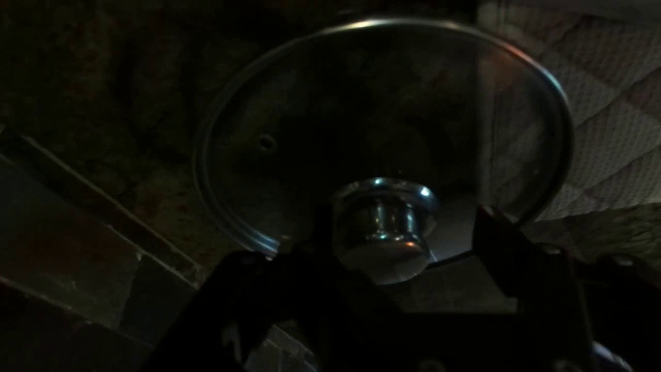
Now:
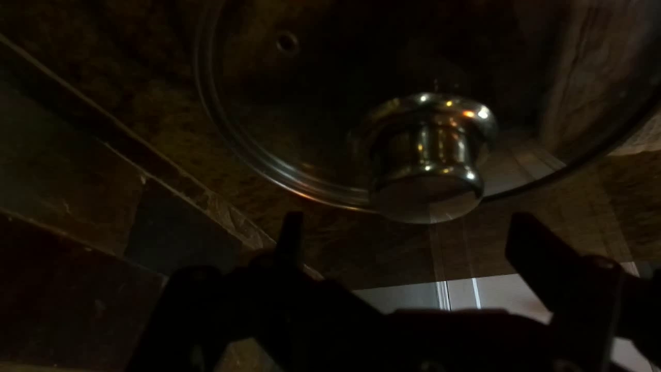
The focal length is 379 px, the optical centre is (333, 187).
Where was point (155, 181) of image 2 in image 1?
[149, 257]
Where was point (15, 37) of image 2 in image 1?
[44, 142]
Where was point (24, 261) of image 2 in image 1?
[34, 333]
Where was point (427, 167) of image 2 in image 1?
[383, 236]
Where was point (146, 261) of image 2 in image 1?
[139, 333]
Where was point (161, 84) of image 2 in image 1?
[162, 175]
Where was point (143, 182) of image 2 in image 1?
[139, 258]
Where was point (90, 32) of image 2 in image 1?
[108, 136]
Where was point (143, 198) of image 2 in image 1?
[138, 274]
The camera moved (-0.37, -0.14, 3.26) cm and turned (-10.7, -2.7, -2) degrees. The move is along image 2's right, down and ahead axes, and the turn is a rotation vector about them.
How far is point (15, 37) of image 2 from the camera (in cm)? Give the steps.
Match in image 1: (44, 142)
Lens distortion: small
Corrected for the turn = (44, 142) rotated by (10.7, 2.7, 2) degrees = (63, 61)
Parallax in x = 63 − 15 = 48 px
Pixels from centre = 63 − 333 = -270 px
Depth = (focal length × move right − pixels from centre × move ahead) / parallax = (379 × (-0.37) − (-270) × 3.26) / 48 = (-140.23 − (-880.2)) / 48 = 739.97 / 48 = 15.4 cm
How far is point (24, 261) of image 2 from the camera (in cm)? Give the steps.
Match in image 1: (34, 333)
Lens distortion: small
Corrected for the turn = (34, 333) rotated by (10.7, 2.7, 2) degrees = (72, 244)
Parallax in x = 72 − 24 = 48 px
Pixels from centre = 72 − 333 = -261 px
Depth = (focal length × move right − pixels from centre × move ahead) / parallax = (379 × (-0.37) − (-261) × 3.26) / 48 = (-140.23 − (-850.86)) / 48 = 710.63 / 48 = 14.8 cm
